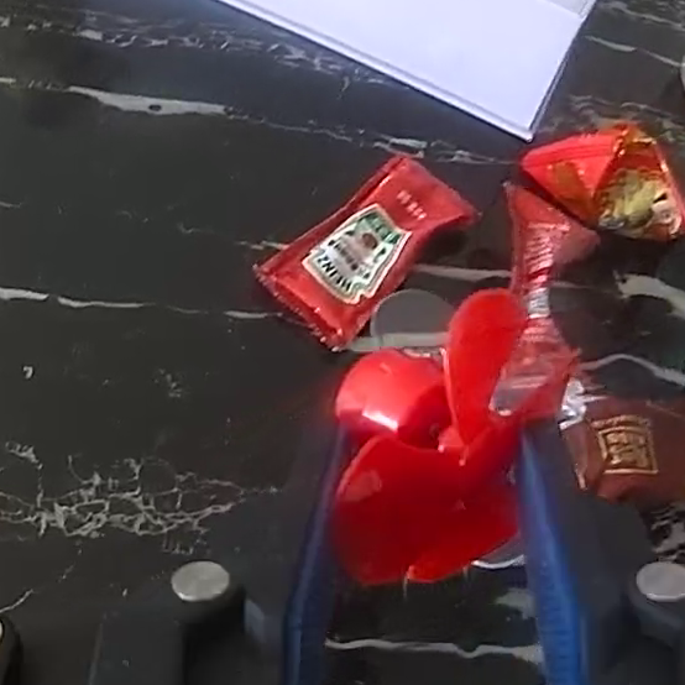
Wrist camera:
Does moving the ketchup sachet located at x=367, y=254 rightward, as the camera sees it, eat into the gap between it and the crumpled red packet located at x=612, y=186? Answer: yes
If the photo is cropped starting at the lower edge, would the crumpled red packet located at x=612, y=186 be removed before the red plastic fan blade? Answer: no
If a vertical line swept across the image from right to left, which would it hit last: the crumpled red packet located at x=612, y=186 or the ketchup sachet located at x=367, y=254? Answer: the ketchup sachet
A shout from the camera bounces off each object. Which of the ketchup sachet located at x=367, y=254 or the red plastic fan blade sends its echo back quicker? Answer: the red plastic fan blade
